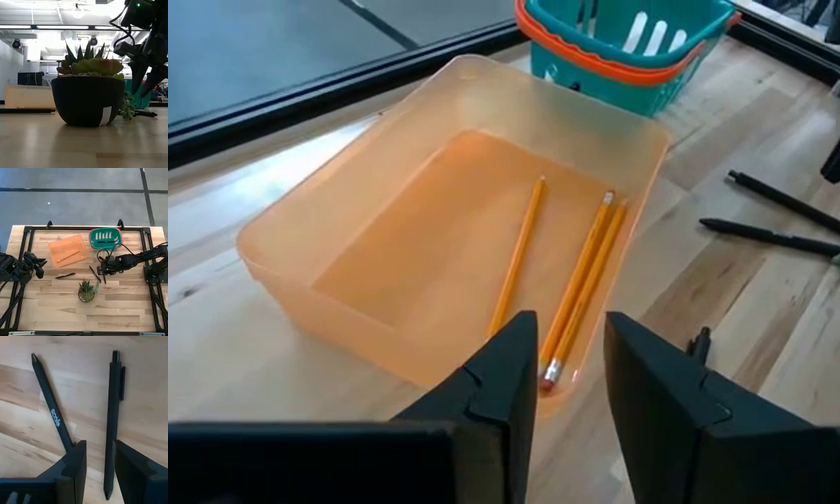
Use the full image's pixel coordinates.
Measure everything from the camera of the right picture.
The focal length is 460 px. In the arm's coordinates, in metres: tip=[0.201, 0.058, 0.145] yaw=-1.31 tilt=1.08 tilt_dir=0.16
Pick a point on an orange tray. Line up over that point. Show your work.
Orange tray: at (338, 224)
Spot straight below the gripper: (502, 502)
Error right in the picture ~ -0.119 m
Error up in the picture ~ 0.155 m
Picture right, in the arm's axes = (cos(yaw), sin(yaw)) = (cos(-1.31), sin(-1.31)) = (0.258, -0.966)
Picture up, in the arm's axes = (-sin(yaw), cos(yaw)) = (0.966, 0.258)
Move = error right * picture right + error up * picture up = -0.119 * (0.258, -0.966) + 0.155 * (0.966, 0.258) = (0.119, 0.155) m
Target = tip + move = (0.201, 0.058) + (0.119, 0.155) = (0.320, 0.213) m
Length of the move = sqrt(0.119**2 + 0.155**2) = 0.195 m
Already lined up (within 0.02 m)? 0.195 >= 0.02, so no
